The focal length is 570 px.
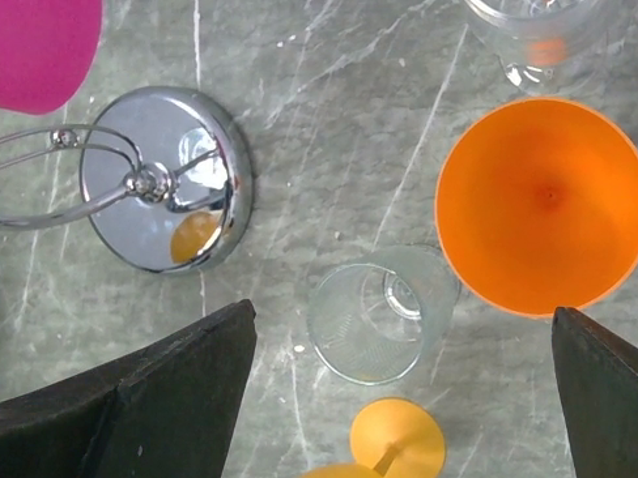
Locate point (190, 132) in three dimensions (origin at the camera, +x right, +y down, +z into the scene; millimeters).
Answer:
(-92, -78, 441)

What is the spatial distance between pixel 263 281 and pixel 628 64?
30.1 centimetres

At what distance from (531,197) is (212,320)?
0.19m

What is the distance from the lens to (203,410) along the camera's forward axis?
0.398ft

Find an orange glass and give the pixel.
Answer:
[544, 205]

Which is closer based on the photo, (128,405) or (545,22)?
(128,405)

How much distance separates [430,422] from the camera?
40.8 cm

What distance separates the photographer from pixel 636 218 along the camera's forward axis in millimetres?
205

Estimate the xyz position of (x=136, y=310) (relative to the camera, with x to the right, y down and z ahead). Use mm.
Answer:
(-149, 60, 508)

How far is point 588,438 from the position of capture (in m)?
0.11

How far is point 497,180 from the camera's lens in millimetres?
244

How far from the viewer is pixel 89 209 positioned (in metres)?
0.42

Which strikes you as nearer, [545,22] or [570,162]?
[545,22]

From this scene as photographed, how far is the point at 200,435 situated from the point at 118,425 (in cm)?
3.3

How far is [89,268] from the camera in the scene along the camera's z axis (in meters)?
0.52

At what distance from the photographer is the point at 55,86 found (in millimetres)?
258

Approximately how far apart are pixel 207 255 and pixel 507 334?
0.23 m

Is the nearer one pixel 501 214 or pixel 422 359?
pixel 501 214
